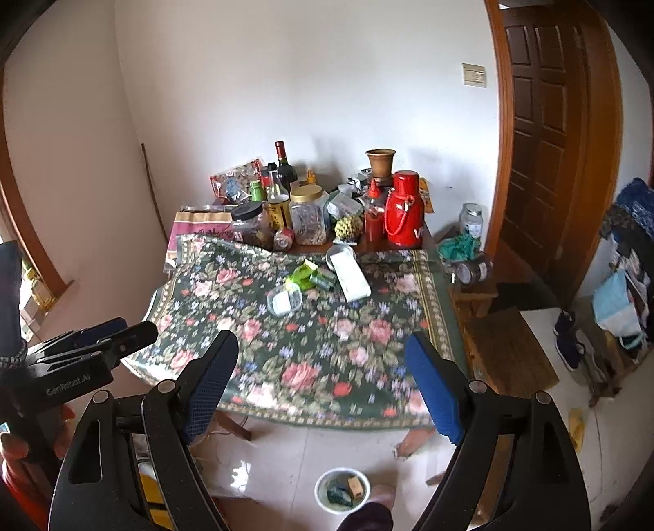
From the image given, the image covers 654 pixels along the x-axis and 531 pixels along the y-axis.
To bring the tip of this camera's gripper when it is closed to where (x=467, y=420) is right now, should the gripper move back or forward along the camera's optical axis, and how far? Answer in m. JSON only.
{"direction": "back", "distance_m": 0.069}

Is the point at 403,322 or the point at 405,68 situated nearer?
the point at 403,322

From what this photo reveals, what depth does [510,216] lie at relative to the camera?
151.8cm

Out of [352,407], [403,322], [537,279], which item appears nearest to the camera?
[352,407]

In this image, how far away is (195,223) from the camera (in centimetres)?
76.1

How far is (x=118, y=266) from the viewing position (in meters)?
0.828

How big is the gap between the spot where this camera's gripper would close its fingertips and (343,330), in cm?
34.4

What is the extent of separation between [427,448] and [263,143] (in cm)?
137.5

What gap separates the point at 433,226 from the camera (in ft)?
3.101

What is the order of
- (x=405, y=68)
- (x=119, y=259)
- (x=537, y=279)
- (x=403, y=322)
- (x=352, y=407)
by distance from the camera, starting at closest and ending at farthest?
(x=352, y=407)
(x=403, y=322)
(x=405, y=68)
(x=119, y=259)
(x=537, y=279)

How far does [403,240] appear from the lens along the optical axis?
1.989 ft

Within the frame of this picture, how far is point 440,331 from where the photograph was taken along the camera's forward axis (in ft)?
1.370

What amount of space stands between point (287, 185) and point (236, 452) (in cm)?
112.1

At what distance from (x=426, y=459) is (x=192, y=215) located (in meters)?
1.289

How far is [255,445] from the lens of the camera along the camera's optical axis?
89.2cm

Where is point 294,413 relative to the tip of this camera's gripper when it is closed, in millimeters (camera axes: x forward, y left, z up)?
(240, 46, -203)

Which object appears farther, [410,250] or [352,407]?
[410,250]

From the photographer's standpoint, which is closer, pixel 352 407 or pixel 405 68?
pixel 352 407

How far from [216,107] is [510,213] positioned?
6.632ft

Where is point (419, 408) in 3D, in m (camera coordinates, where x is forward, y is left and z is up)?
(0.317, -0.148, -0.209)

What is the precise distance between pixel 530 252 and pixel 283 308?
72.37 inches

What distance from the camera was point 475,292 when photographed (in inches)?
32.15

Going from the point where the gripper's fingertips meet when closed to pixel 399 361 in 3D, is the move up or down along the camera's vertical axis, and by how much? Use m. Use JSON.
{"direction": "down", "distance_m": 0.117}

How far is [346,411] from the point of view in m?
0.339

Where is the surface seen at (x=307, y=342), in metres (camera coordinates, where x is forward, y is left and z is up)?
(0.453, 0.025, -0.134)

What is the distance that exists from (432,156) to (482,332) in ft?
2.071

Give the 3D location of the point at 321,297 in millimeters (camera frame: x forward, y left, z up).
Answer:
(544, 0, -59)
